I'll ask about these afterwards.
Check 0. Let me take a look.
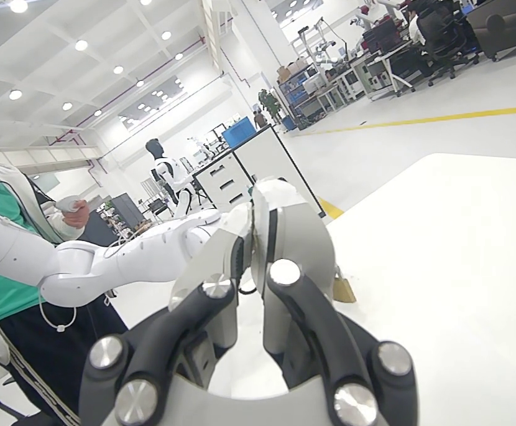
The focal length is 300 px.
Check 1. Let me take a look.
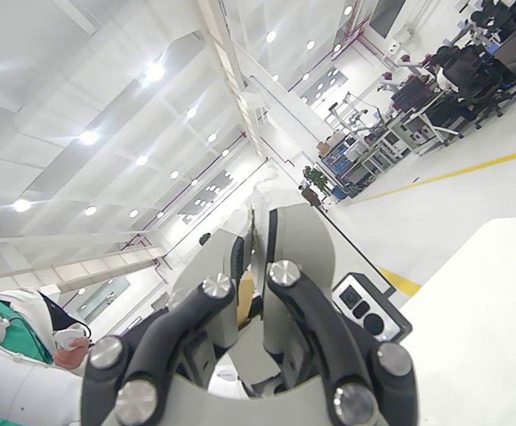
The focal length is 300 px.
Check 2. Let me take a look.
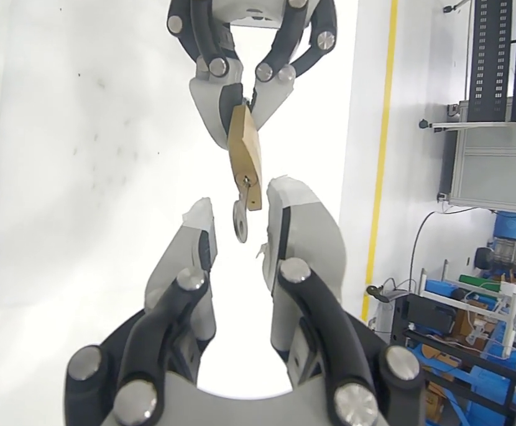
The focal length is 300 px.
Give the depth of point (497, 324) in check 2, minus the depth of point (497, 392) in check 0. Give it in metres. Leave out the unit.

2.48

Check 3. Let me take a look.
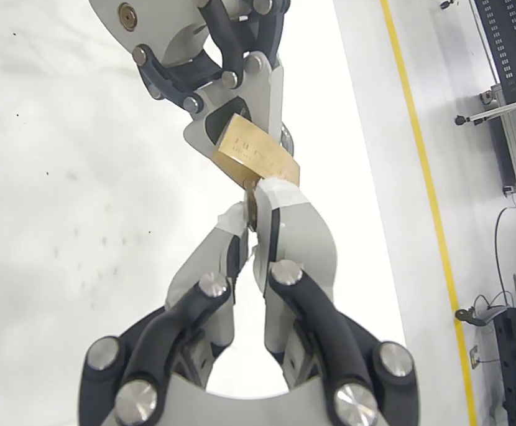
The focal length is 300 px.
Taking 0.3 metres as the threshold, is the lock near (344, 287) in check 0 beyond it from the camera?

Yes.

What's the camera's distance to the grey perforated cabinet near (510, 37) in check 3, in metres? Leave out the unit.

1.99

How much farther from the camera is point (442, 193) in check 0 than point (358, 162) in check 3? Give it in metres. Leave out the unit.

0.10

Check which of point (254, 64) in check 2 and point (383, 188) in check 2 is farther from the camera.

point (383, 188) in check 2

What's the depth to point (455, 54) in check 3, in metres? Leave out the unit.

2.52

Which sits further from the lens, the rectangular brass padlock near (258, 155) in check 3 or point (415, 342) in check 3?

point (415, 342) in check 3

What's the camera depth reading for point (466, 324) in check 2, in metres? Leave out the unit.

2.83

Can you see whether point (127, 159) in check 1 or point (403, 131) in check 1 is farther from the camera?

point (403, 131) in check 1

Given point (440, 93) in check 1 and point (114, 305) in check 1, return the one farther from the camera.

point (114, 305) in check 1

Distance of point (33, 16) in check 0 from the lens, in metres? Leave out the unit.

3.29

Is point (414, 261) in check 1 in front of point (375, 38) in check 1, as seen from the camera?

Yes.

